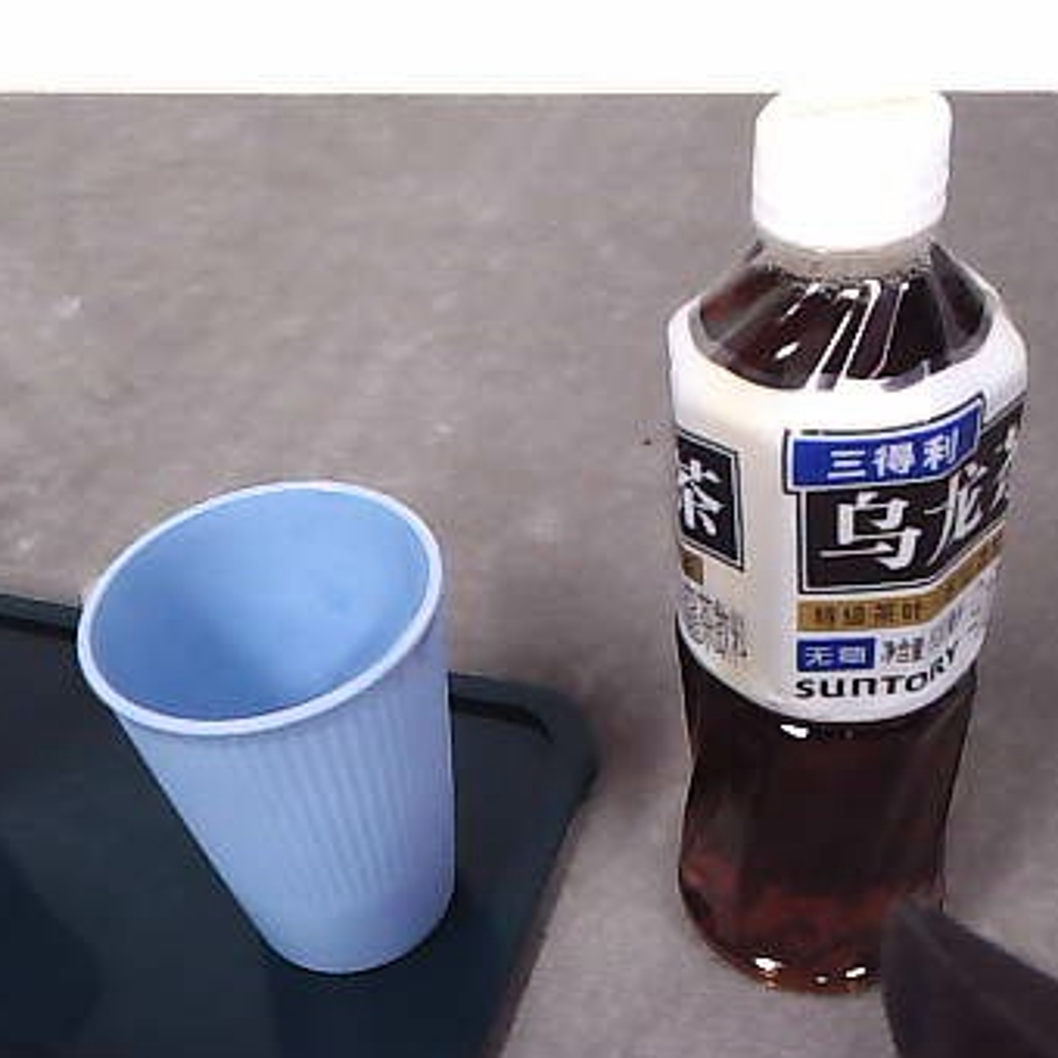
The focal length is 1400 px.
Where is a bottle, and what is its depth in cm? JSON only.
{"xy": [851, 371], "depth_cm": 22.9}
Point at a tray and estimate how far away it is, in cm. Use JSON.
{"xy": [116, 1006], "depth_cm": 36.4}
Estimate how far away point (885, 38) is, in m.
0.652
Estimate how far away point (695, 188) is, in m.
0.632
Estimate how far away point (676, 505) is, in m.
0.270
